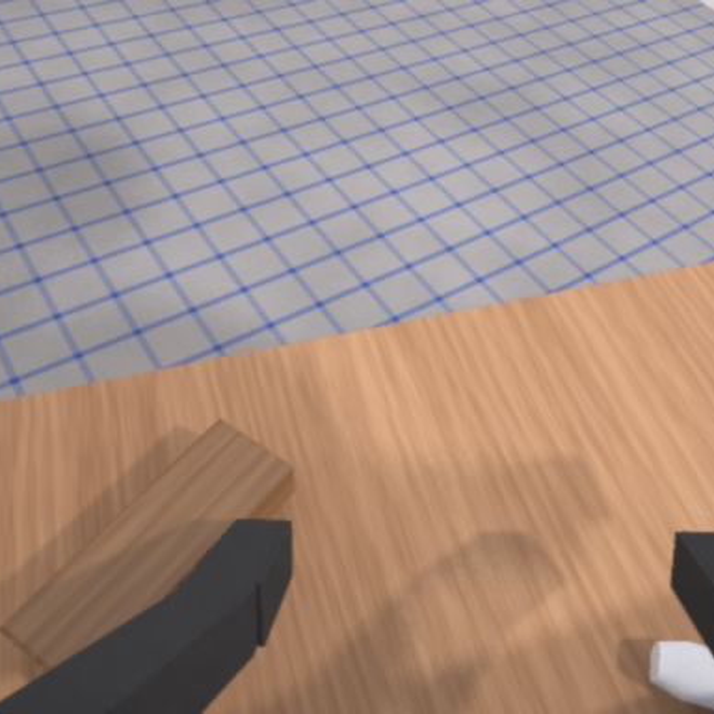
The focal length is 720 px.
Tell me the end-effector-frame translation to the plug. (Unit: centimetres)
Right: 4.4 cm, down: 2.7 cm, forward: 0.0 cm.
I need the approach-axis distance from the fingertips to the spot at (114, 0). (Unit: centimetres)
19.0 cm.
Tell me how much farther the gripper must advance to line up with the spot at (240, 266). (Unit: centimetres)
8.4 cm.
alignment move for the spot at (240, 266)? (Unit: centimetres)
Left: 6.7 cm, up: 4.8 cm.
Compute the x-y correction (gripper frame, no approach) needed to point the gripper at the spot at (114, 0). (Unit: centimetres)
Left: 14.2 cm, up: 14.7 cm.
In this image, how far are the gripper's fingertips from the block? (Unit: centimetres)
6.5 cm.
